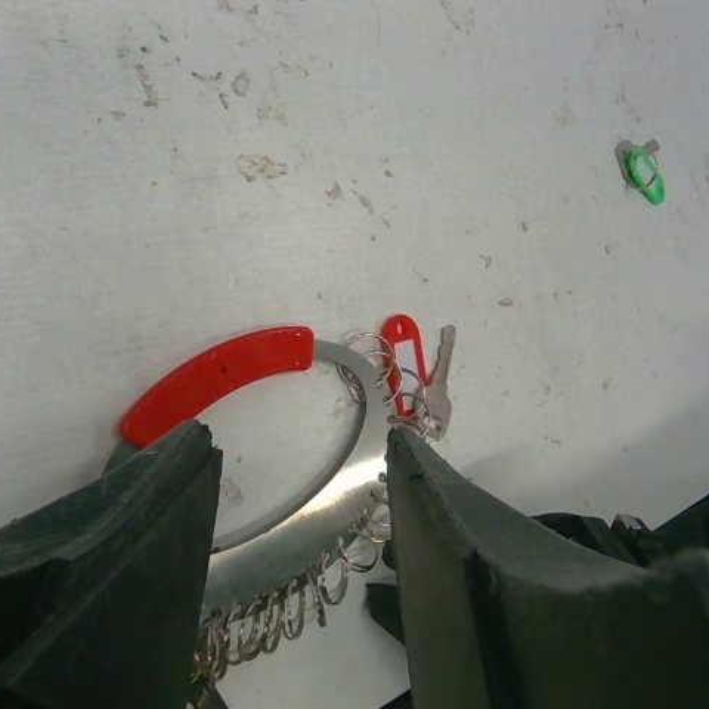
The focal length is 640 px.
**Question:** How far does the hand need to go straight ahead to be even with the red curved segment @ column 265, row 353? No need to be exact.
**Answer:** Looks like 7 cm.

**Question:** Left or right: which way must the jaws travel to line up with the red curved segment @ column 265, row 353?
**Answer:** Looks like left.

